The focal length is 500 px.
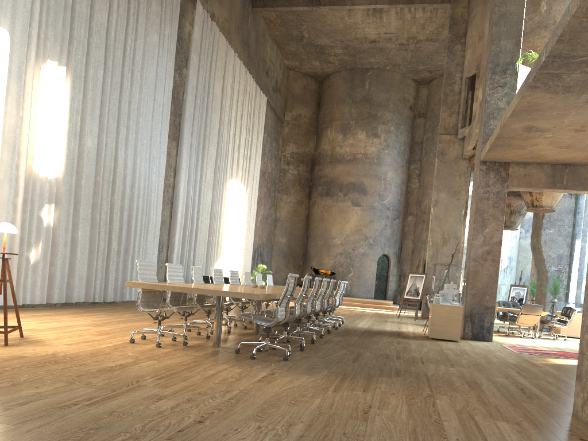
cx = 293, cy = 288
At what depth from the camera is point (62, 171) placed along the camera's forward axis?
9.47 m

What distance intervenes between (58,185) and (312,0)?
13899mm

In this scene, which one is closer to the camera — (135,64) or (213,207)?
(135,64)

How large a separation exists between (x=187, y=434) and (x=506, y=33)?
11270 mm

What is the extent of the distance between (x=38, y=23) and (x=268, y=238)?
656 inches

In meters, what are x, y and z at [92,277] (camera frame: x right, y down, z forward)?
(-4.25, -0.25, 10.62)

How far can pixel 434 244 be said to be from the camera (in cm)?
1776

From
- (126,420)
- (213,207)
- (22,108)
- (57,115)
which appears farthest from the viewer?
(213,207)

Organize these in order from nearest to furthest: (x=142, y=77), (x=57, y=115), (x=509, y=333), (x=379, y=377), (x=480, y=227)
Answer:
(x=379, y=377)
(x=57, y=115)
(x=480, y=227)
(x=142, y=77)
(x=509, y=333)

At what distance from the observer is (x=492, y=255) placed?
1079 centimetres

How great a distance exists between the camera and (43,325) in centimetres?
705

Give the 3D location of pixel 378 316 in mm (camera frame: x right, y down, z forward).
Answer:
(2758, 910, 16433)

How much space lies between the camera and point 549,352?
380 inches

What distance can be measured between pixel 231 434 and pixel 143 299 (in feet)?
11.8

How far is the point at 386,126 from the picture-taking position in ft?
81.2

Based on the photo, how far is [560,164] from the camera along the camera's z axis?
34.5 feet

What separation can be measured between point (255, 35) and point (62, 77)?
12.8 m

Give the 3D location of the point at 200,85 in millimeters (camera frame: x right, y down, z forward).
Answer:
(-2781, -6064, 15040)

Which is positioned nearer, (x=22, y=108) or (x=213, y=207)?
(x=22, y=108)

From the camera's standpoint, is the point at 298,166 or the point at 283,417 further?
the point at 298,166

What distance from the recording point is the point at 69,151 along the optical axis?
379 inches

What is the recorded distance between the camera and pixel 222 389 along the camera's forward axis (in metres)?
4.16

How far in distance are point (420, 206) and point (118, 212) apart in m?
17.8
